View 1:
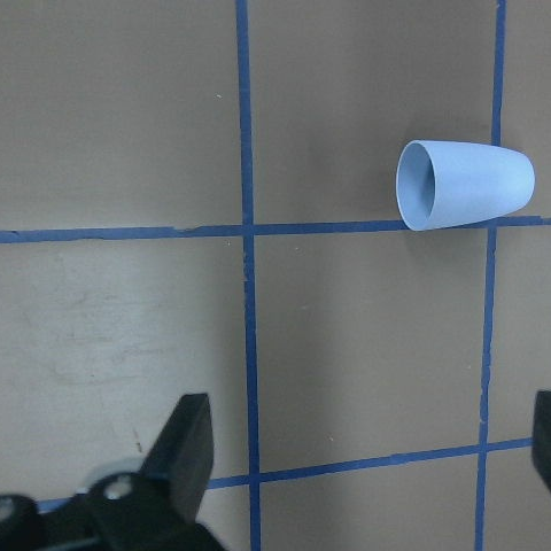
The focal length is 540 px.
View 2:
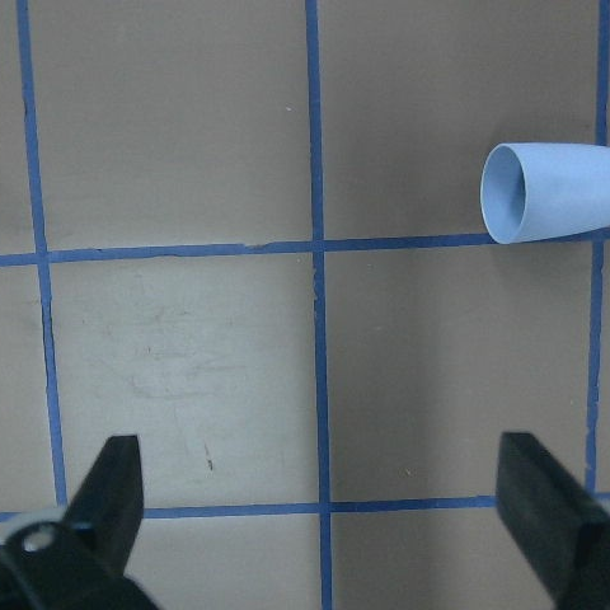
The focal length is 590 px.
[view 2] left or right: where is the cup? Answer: Right
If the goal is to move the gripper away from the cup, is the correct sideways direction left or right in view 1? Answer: Left
